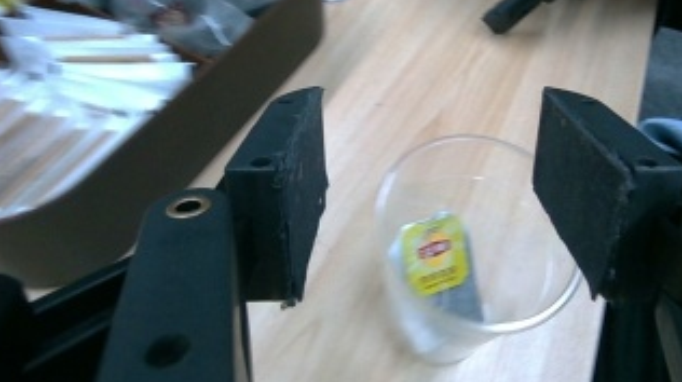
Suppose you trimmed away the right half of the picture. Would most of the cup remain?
no
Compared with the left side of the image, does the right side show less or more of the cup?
more
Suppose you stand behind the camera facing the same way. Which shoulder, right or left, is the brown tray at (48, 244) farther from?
right
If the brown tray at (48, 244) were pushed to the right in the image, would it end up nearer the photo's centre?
yes
